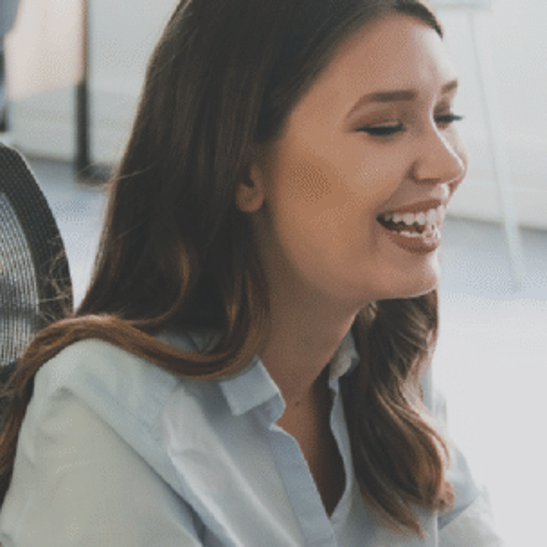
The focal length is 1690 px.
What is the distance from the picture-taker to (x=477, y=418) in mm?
3479

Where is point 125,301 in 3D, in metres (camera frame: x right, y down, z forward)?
(-0.10, 0.02, 1.12)

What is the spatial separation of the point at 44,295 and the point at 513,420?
2349 millimetres

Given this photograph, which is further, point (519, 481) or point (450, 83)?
point (519, 481)

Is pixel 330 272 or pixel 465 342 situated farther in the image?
pixel 465 342

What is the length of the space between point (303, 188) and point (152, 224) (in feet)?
0.34

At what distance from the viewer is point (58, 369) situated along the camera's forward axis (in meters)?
1.04

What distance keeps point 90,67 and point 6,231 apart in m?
3.99

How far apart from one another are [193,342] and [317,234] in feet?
0.35

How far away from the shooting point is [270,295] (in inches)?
45.4

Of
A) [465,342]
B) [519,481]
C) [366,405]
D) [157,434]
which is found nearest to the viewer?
[157,434]

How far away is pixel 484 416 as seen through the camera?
3.49 metres

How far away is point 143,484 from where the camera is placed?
3.29 ft

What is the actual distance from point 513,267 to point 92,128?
59.0 inches

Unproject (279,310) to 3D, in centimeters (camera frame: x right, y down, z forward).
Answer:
(0, 3, 116)

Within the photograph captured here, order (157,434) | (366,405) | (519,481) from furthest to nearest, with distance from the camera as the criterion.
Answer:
(519,481), (366,405), (157,434)

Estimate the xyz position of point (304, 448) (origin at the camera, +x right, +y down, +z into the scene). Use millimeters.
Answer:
(23, 125, 1205)

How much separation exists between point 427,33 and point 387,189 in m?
0.12

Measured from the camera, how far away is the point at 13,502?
41.9 inches

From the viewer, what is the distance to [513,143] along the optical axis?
185 inches

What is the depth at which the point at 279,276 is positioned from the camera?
1153 millimetres

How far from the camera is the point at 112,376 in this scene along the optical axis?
40.6 inches

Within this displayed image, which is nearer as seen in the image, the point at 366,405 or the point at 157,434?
the point at 157,434
